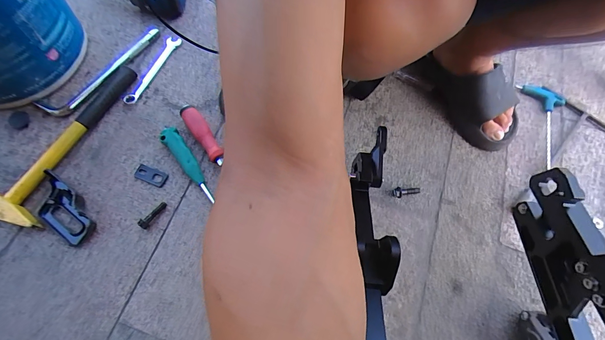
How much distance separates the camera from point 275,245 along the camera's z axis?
172mm

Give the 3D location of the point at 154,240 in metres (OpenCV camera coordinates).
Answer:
(-0.228, 0.108, 0.488)

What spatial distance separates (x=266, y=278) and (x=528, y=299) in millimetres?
504

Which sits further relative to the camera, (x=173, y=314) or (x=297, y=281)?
(x=173, y=314)

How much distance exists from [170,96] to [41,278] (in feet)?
1.13

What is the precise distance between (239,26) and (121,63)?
0.57m

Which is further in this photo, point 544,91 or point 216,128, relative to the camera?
point 544,91

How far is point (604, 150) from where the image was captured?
59.5 cm

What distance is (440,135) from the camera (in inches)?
23.17

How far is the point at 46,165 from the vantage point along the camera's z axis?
53.8 centimetres

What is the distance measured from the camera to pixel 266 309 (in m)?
0.16

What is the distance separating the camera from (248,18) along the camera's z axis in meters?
0.15

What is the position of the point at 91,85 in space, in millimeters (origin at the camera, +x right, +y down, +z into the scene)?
(-389, -157, 587)

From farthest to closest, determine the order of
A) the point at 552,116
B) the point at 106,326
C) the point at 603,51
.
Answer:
1. the point at 603,51
2. the point at 552,116
3. the point at 106,326

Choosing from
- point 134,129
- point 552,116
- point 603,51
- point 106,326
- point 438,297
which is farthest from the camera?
point 603,51

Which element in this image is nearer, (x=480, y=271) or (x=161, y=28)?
(x=480, y=271)

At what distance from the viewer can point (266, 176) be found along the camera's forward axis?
17.5 cm

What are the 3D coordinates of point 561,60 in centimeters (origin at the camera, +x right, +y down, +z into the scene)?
(54.3, -23.0, 66.8)

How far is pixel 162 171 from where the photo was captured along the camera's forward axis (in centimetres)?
53.3

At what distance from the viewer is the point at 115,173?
522mm

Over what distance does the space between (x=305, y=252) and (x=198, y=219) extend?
14.70 inches

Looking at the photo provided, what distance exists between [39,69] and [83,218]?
0.805ft

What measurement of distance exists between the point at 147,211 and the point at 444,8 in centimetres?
47.8
